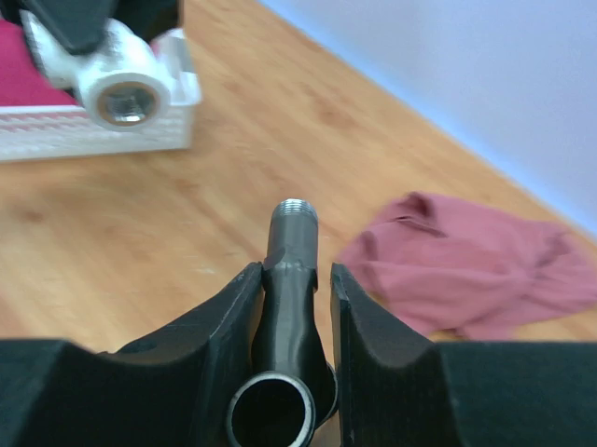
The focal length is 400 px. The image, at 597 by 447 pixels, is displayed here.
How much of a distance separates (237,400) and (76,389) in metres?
0.060

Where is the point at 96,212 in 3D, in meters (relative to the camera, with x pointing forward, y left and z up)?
(0.465, 0.230, 0.012)

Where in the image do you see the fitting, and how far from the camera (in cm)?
[122, 88], 18.2 cm

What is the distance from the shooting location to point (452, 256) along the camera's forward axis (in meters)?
0.462

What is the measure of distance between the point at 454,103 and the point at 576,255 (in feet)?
1.027

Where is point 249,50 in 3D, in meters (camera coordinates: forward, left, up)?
(0.721, 0.087, 0.311)

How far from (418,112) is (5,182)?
2.055 feet

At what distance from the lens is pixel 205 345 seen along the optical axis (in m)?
0.076

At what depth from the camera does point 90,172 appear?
1.627 ft

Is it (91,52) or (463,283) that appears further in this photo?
(463,283)

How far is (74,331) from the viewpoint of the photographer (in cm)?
38.5

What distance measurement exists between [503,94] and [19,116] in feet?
2.155

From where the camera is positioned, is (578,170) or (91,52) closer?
(91,52)

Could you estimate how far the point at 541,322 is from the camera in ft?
1.622

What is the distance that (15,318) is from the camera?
1.253 ft

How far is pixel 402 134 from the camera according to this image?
66.6 centimetres

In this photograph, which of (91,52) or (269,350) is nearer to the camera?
(269,350)

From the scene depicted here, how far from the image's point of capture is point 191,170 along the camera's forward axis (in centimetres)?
53.0

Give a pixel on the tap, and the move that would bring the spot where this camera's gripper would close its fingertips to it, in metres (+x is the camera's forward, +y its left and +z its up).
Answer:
[290,270], offset (-0.019, 0.002, 0.003)
